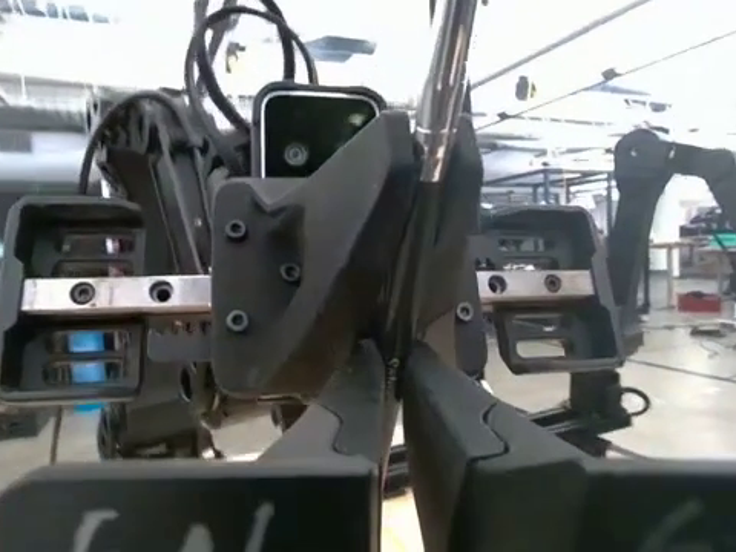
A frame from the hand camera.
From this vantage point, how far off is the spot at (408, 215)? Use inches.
3.5

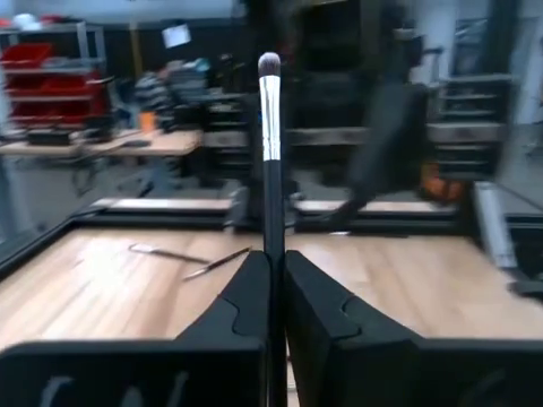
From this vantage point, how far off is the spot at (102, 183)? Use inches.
81.2

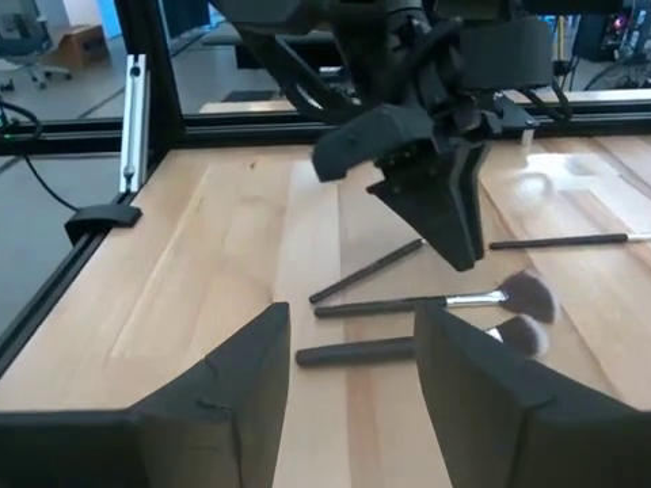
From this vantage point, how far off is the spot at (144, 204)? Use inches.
16.2

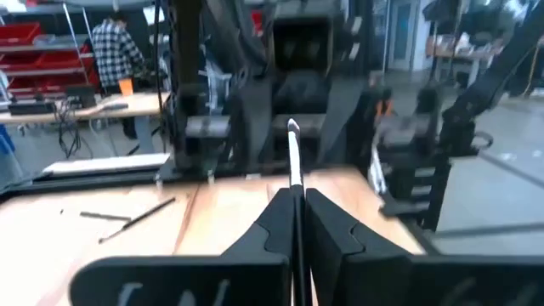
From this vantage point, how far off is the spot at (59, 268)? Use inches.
14.4

